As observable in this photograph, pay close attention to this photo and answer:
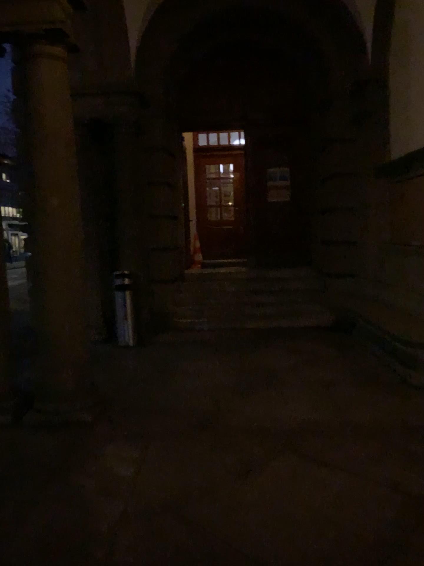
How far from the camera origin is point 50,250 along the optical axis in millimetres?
3746

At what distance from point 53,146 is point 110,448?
91.2 inches

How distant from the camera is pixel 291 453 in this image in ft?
10.3

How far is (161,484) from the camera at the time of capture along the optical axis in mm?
2816

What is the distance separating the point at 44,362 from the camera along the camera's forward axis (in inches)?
153

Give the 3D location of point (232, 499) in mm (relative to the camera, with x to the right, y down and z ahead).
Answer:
(116, 1238, 2625)

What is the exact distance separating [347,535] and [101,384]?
298cm

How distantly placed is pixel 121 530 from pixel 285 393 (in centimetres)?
218

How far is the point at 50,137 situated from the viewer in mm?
3676

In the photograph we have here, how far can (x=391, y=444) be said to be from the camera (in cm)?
320

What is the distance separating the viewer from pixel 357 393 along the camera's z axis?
4.14 m

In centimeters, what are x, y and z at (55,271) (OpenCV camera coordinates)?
(-124, -4, 376)

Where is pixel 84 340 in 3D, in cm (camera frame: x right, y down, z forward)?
(-109, 54, 403)

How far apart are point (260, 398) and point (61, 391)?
5.56 feet

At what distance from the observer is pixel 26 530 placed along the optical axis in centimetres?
241

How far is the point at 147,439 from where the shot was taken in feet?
11.2

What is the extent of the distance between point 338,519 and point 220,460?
35.5 inches
